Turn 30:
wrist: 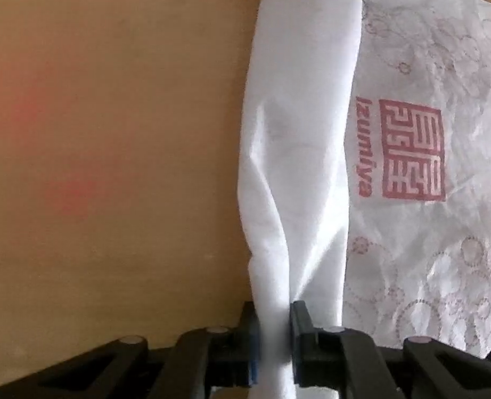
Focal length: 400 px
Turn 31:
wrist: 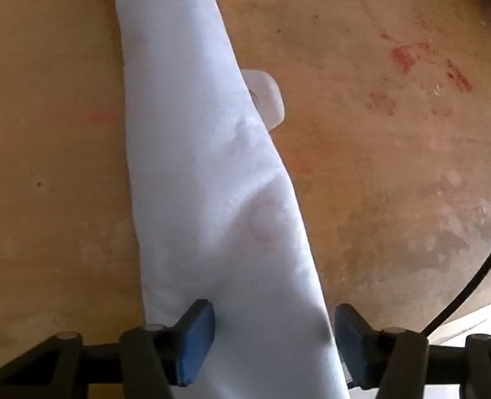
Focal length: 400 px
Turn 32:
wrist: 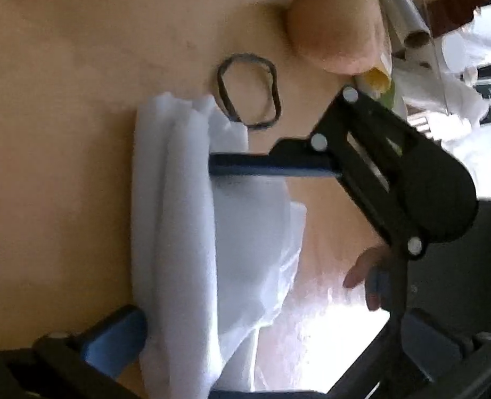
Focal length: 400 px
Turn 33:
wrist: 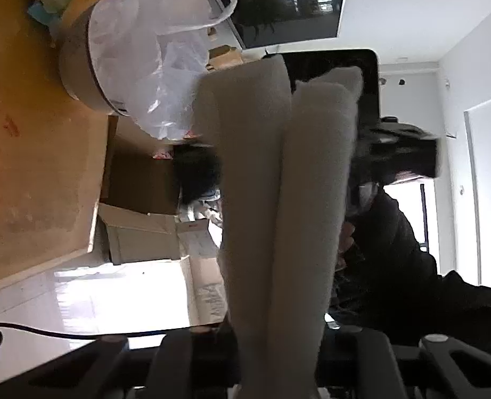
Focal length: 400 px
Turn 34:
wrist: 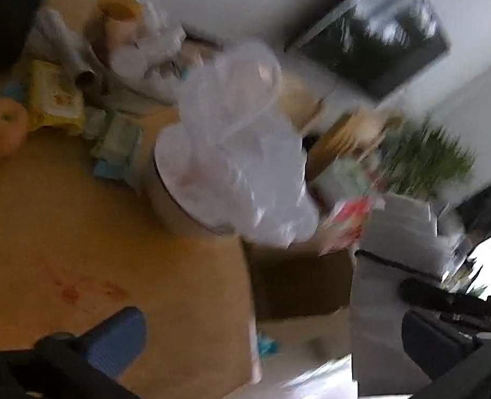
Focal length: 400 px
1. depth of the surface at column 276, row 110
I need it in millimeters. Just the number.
474
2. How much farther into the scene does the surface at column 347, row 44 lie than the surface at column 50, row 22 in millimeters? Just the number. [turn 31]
66
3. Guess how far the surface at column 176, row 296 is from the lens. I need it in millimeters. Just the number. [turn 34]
495
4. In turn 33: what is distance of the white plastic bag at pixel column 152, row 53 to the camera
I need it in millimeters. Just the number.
468
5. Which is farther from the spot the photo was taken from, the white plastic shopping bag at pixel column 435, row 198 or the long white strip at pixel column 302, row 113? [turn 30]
white plastic shopping bag
